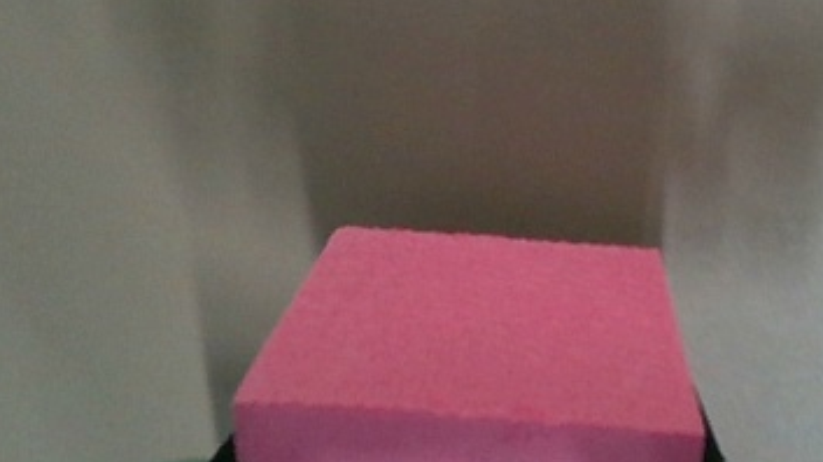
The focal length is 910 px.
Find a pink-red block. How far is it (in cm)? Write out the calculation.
Location: (469, 432)
Edges: (236, 441), (702, 441)
Apparent size = 702 - 236 = 466 px
Real size ~ 6.0 cm
Distance from the camera = focal length * real size / apparent size = 910 * 6.0 / 466 = 11.7 cm
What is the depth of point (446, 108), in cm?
18.2
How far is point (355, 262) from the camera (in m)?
0.15
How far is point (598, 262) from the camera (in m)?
0.16
